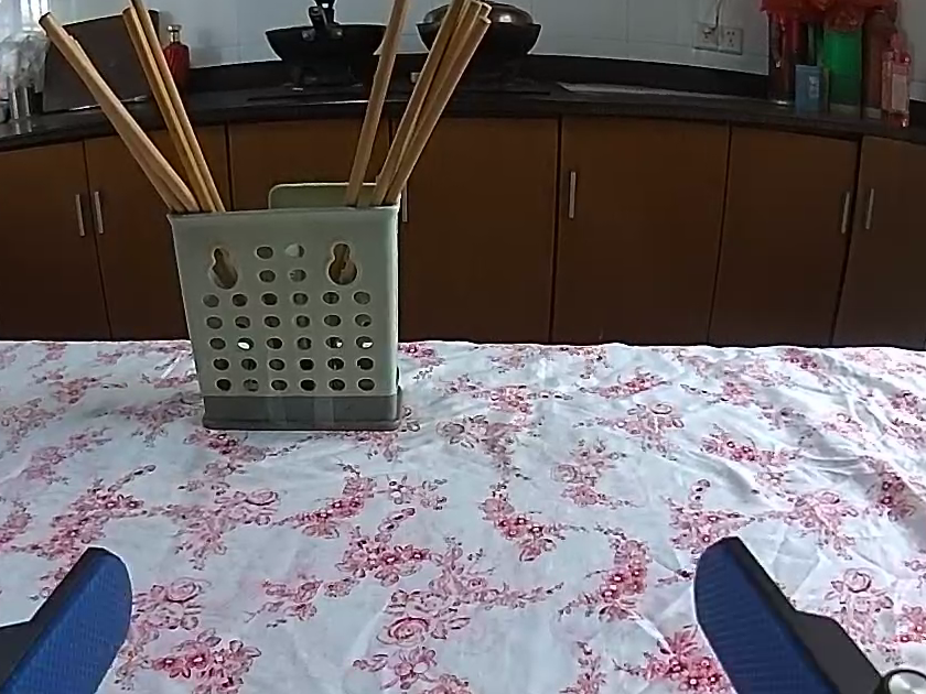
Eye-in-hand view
Tell me the move, in the camera's own directions (left/right, up/down, forward/back), that brings the chopstick near (149, 158) to where the perforated holder near (290, 292) is.
A) 7.3 centimeters to the left, 7.1 centimeters up and 4.8 centimeters forward
B) 7.3 centimeters to the right, 7.1 centimeters up and 4.8 centimeters forward
C) 7.3 centimeters to the right, 7.1 centimeters down and 4.8 centimeters forward
D) 7.3 centimeters to the left, 7.1 centimeters down and 4.8 centimeters forward

C) 7.3 centimeters to the right, 7.1 centimeters down and 4.8 centimeters forward

Does the perforated holder near (290, 292) have a width above 31 centimeters?
A) Yes
B) No

B) No

